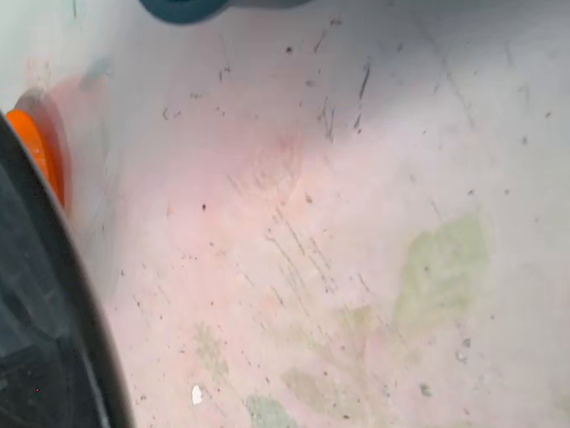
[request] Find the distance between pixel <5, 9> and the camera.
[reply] roughly 50.7cm
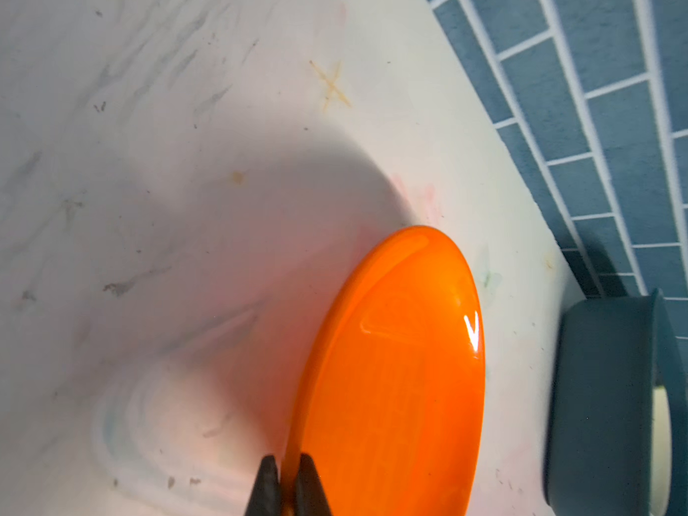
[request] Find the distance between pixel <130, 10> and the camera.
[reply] roughly 10.6cm
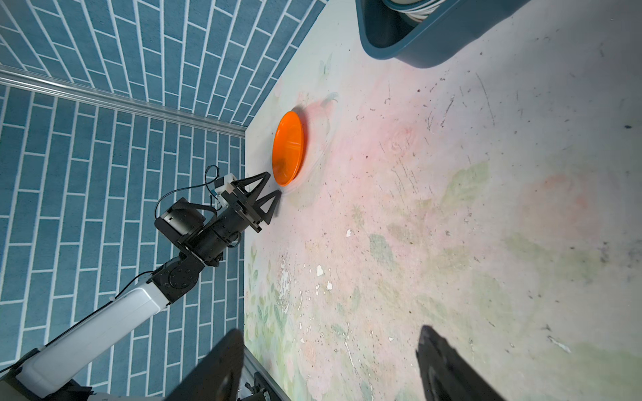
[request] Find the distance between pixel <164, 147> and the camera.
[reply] roughly 74.4cm
